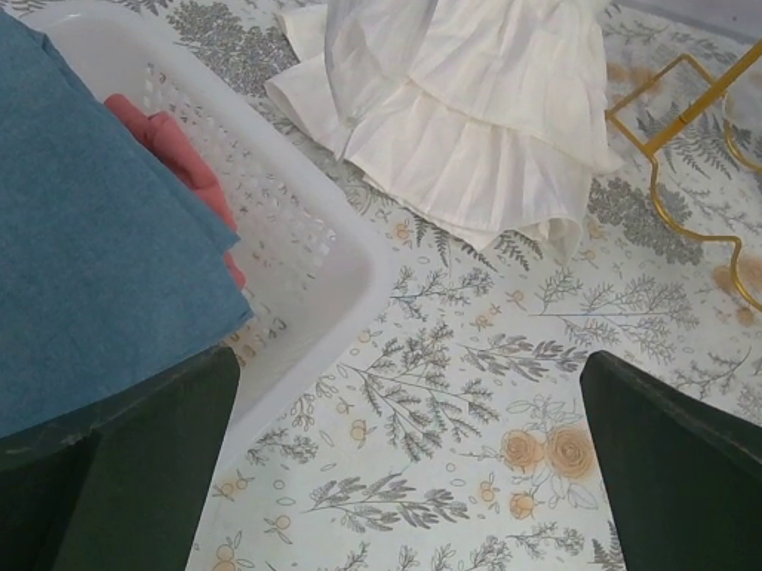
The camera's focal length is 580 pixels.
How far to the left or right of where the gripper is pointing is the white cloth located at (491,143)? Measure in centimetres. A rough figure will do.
7 cm to the right.
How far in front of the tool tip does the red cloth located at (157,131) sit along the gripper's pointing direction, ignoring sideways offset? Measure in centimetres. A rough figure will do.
Around 22 cm to go.
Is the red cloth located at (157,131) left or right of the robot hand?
Looks like left.
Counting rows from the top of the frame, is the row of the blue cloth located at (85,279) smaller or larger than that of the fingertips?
The row number is smaller for the blue cloth located at (85,279).
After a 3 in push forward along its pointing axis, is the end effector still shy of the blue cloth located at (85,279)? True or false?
True.
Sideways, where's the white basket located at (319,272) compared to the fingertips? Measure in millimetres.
Maybe 57 mm to the left.
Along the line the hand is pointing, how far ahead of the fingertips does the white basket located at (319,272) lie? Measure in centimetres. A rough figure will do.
16 cm from the fingertips.
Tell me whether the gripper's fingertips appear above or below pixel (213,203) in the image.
The gripper's fingertips appear below pixel (213,203) in the image.
